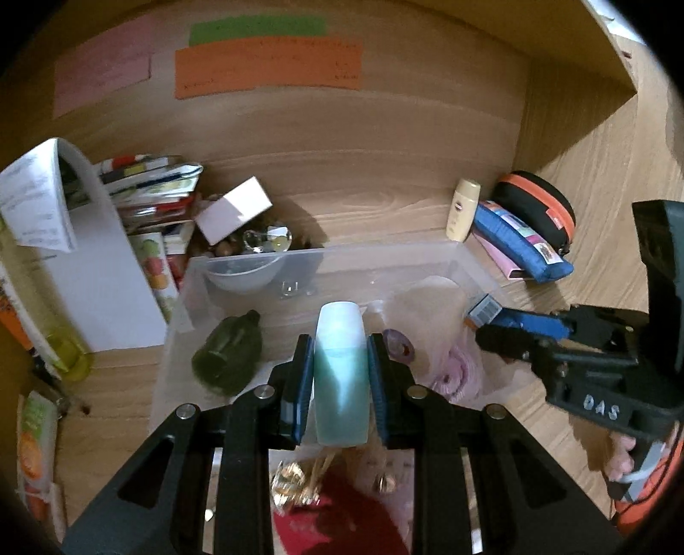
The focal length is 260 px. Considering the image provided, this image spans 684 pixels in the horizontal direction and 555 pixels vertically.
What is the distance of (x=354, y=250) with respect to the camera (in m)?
0.23

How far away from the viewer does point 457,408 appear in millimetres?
73

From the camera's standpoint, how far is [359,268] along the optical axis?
242 mm

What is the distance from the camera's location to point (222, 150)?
246 millimetres

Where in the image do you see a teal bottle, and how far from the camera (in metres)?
[341, 376], 0.105 metres

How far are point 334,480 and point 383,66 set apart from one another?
0.38 meters

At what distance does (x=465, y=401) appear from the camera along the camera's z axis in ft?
0.56

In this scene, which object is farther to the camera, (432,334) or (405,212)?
(405,212)

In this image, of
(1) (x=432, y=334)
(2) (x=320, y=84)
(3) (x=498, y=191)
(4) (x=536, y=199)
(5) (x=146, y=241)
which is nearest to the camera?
(1) (x=432, y=334)

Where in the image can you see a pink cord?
(460, 369)

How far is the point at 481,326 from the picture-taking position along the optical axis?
152 millimetres

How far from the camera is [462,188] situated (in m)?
0.34

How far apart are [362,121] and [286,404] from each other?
30.8cm

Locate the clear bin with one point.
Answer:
[385,258]

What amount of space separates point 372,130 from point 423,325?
0.25 meters

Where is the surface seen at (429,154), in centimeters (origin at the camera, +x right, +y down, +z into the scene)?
(12.5, -17.4, 33.1)

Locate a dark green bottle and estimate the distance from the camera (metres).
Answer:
[227,357], 0.153 metres

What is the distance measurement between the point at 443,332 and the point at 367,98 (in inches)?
10.65

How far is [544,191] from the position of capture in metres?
0.29

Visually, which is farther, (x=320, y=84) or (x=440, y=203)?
(x=440, y=203)

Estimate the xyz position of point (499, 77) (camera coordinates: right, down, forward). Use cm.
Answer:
(25.0, -31.6, 26.8)
